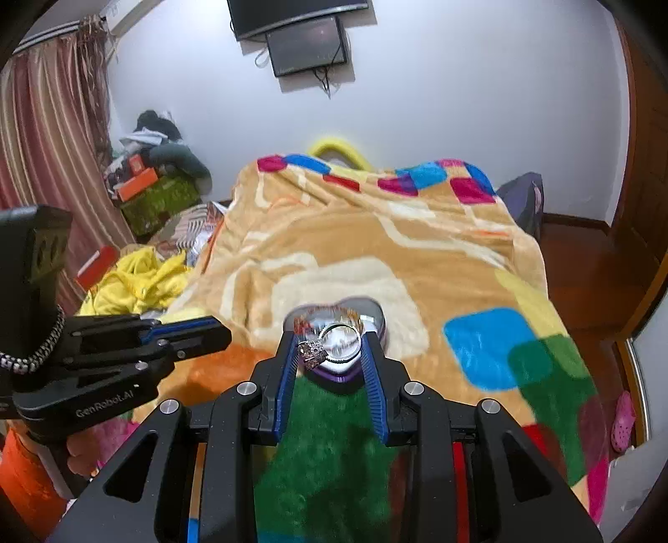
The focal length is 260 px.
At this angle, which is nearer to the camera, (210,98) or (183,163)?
(210,98)

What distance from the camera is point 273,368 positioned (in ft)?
0.298

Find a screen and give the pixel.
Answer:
[309, 42]

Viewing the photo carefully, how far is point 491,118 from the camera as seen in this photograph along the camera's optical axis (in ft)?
3.188

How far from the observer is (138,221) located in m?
1.420

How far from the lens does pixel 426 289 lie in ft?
0.962

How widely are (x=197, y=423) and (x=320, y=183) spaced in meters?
0.641

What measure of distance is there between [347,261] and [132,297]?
1.915 ft

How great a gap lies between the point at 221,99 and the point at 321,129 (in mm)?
678

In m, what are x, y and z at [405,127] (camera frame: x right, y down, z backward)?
(0.426, -0.794, -1.163)

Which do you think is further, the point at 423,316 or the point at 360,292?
the point at 360,292

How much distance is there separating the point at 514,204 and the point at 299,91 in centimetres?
129.1

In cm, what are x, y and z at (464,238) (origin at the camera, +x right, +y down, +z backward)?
(25.6, -7.0, -42.3)

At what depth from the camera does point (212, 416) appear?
0.063 m

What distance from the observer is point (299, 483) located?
5.83 inches

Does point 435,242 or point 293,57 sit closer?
point 435,242

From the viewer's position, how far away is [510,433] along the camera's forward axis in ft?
0.163

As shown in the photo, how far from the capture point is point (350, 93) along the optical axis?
1104 millimetres
